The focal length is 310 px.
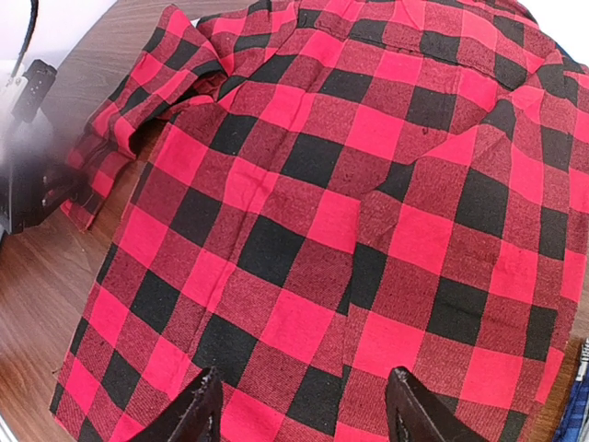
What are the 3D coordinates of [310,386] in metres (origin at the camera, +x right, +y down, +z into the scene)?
(0.008, 0.112, 0.189)

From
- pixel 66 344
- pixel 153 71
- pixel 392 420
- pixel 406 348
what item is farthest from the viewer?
pixel 153 71

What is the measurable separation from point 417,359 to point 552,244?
5.33 inches

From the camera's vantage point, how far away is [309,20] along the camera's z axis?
0.926 feet

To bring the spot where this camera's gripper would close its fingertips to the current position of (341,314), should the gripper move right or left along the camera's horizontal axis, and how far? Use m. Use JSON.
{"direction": "right", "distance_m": 0.027}

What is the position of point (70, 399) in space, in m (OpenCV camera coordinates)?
(-0.217, 0.171, 0.206)

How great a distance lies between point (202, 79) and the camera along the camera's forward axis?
0.279 meters

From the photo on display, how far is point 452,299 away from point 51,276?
0.370m

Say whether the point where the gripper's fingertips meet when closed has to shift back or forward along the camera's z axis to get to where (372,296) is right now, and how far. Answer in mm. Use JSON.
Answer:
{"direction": "forward", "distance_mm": 103}

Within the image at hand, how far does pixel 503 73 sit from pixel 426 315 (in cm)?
23.4

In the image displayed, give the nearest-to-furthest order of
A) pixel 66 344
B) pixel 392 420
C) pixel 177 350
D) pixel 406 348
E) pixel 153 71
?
pixel 392 420
pixel 406 348
pixel 177 350
pixel 66 344
pixel 153 71

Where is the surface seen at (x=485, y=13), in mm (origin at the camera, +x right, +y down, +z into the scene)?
(201, -222, 244)

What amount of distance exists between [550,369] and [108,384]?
1.137 feet

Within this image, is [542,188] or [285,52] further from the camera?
[285,52]

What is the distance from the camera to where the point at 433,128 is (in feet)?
0.748

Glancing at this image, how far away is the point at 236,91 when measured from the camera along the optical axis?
0.271m

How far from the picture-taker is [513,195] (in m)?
0.190

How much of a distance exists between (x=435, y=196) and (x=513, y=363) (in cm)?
12.9

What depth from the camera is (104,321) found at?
22.8cm

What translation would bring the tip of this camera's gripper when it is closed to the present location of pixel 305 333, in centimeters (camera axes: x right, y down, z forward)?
(0.3, 2.3, 11.0)

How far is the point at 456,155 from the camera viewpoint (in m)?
0.195

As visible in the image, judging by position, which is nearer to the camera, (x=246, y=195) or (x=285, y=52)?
(x=246, y=195)

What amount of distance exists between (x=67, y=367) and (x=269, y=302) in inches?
8.61

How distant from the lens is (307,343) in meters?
0.200

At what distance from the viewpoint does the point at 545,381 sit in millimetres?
148

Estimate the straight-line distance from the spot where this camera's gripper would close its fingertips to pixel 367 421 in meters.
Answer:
0.116
